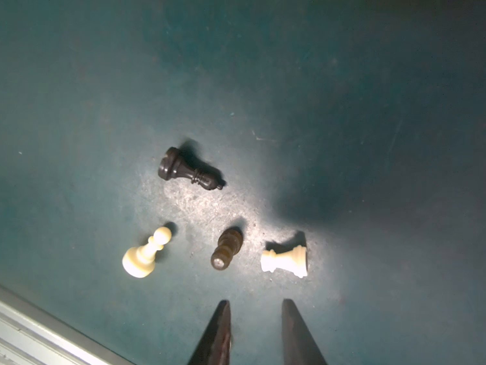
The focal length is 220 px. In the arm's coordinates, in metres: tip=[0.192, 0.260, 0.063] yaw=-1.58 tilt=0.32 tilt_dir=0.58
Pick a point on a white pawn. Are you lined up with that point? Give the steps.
White pawn: pixel (138, 259)
Where the gripper would land: (263, 261)
Error right in the picture ≈ -0.085 m
Error up in the picture ≈ -0.005 m
Picture right, in the arm's axes = (cos(yaw), sin(yaw)) = (cos(-1.58), sin(-1.58)) = (-0.009, -1.000)
Picture up, in the arm's axes = (-sin(yaw), cos(yaw)) = (1.000, -0.009)
Move = error right * picture right + error up * picture up = -0.085 * (-0.009, -1.000) + (-0.005) * (1.000, -0.009) = (-0.004, 0.085) m
New position = tip + move = (0.192, 0.260) + (-0.004, 0.085) = (0.188, 0.345) m
Length of the move = sqrt((-0.004)^2 + 0.085^2) = 0.085 m
Lined up (within 0.02 m)? 0.085 >= 0.02, so no
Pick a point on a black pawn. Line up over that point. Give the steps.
Black pawn: pixel (231, 239)
Where the gripper would land: (263, 261)
Error right in the picture ≈ -0.022 m
Error up in the picture ≈ 0.012 m
Picture right, in the arm's axes = (cos(yaw), sin(yaw)) = (cos(-1.58), sin(-1.58)) = (-0.009, -1.000)
Picture up, in the arm's axes = (-sin(yaw), cos(yaw)) = (1.000, -0.009)
Move = error right * picture right + error up * picture up = -0.022 * (-0.009, -1.000) + 0.012 * (1.000, -0.009) = (0.012, 0.022) m
New position = tip + move = (0.192, 0.260) + (0.012, 0.022) = (0.204, 0.282) m
Length of the move = sqrt(0.012^2 + 0.022^2) = 0.025 m
Lined up before moving (within 0.02 m)? 0.025 >= 0.02, so no
